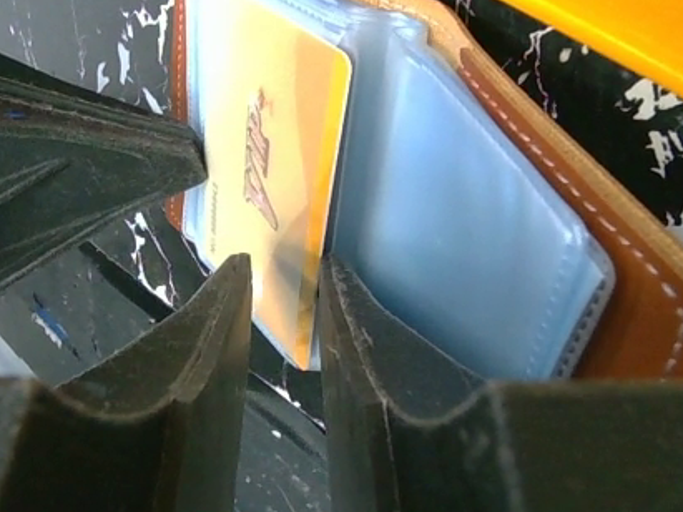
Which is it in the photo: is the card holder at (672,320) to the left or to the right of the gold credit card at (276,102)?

right

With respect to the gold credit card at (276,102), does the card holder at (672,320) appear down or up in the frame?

down

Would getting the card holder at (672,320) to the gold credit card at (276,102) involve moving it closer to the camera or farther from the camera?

farther

